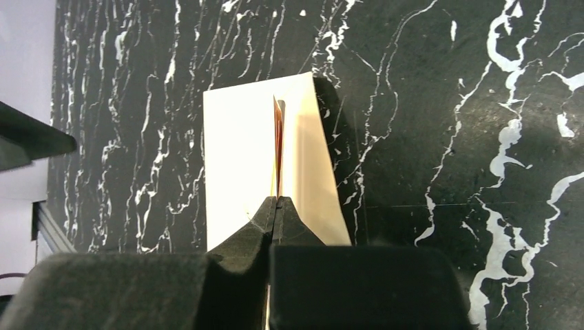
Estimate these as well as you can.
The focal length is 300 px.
| pixel [555, 272] camera depth | 13.7 cm. |
| pixel [411, 155] distance to camera | 17.2 cm. |
| pixel [175, 88] camera range | 31.0 cm. |
| camera range to pixel [476, 92] | 15.2 cm. |
| depth at pixel [122, 149] | 38.7 cm. |
| pixel [372, 99] → pixel [151, 231] length | 30.0 cm. |
| pixel [372, 99] depth (from camera) | 18.5 cm. |
| distance pixel [411, 155] to pixel [122, 149] | 36.1 cm. |
